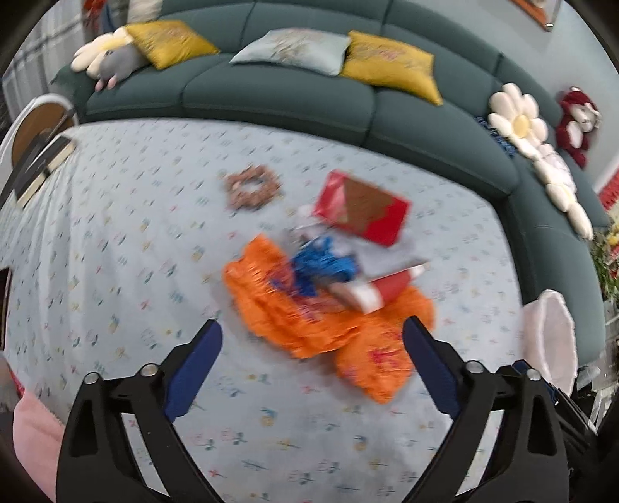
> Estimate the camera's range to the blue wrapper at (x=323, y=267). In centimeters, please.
22.4 centimetres
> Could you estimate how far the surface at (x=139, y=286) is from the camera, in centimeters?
22.4 centimetres
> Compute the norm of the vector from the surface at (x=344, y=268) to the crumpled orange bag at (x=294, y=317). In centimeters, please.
6.6 centimetres
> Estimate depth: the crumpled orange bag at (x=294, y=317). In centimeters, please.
21.9 centimetres
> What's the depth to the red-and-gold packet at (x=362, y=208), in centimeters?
23.3 centimetres
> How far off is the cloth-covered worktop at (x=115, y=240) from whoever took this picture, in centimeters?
24.4 centimetres
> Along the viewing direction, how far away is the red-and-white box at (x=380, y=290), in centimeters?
22.8 centimetres
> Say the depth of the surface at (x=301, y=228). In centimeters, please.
26.4 centimetres
